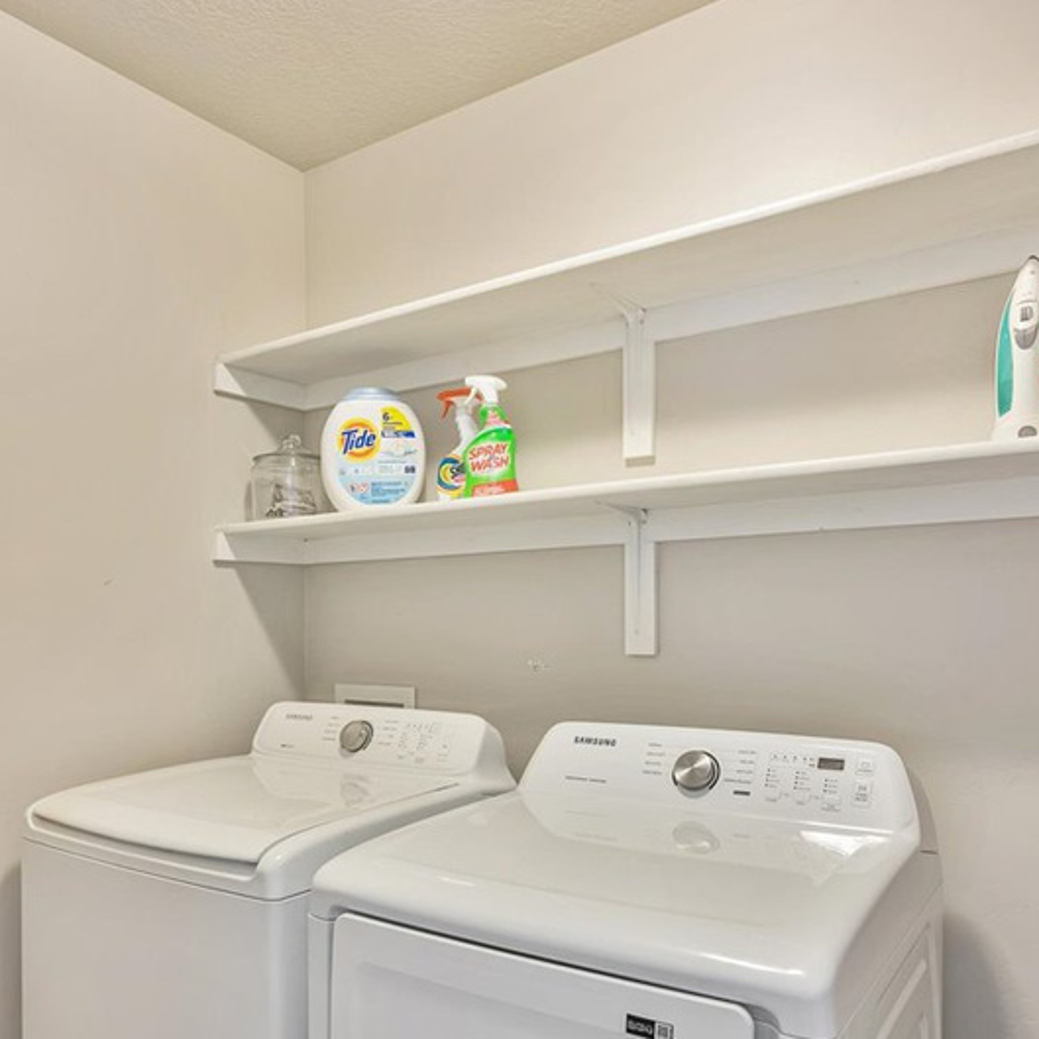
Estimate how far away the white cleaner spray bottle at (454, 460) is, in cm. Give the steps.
Edges: (458, 386), (453, 500)
True span ≈ 24.3 cm
Span in pixels = √((458 − 453)² + (500 − 386)²) = 114 px
Focal length ≈ 900 px
Distance = focal length × true span ÷ span in pixels = 900 × 24.3 ÷ 114 = 191.8 cm
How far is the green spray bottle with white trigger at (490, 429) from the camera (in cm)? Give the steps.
Edges: (487, 375), (492, 496)
True span ≈ 24.5 cm
Span in pixels = √((492 − 487)² + (496 − 375)²) = 121 px
Distance = focal length × true span ÷ span in pixels = 900 × 24.5 ÷ 121 = 182.2 cm
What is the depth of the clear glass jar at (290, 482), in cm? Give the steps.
Edges: (288, 434), (288, 517)
True span ≈ 19.5 cm
Span in pixels = 517 − 434 = 83 px
Distance = focal length × true span ÷ span in pixels = 900 × 19.5 ÷ 83 = 211.4 cm
